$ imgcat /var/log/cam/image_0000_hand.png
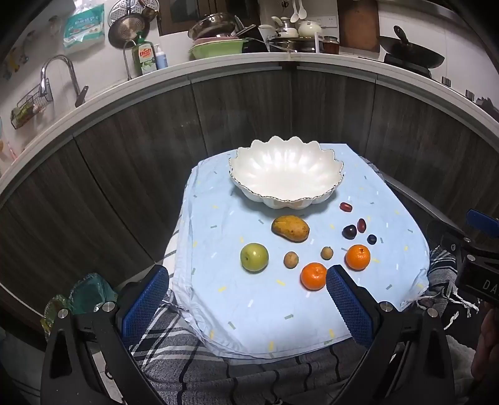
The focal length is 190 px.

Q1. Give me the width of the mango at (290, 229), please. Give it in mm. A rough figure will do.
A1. 47 mm.

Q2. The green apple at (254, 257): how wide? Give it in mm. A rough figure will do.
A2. 47 mm.

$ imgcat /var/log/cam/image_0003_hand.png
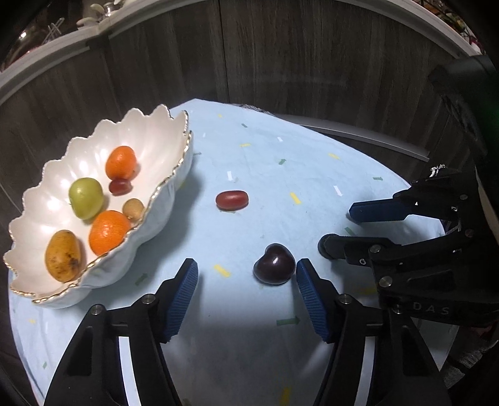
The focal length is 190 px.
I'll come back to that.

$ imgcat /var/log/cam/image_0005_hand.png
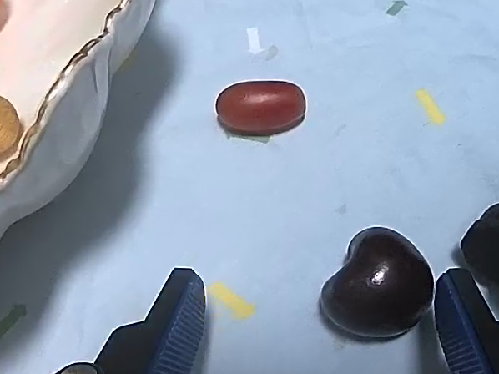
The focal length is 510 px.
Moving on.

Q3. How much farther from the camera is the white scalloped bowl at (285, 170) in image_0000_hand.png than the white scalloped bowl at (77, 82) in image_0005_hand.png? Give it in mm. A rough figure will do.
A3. 423 mm.

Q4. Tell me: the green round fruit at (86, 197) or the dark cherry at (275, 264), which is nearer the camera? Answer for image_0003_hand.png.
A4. The dark cherry.

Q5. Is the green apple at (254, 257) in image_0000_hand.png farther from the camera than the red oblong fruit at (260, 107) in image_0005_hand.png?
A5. Yes.

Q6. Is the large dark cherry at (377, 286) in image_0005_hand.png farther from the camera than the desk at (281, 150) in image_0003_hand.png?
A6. No.

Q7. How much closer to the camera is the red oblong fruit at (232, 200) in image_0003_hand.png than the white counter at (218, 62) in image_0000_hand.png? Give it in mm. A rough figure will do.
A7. 288 mm.

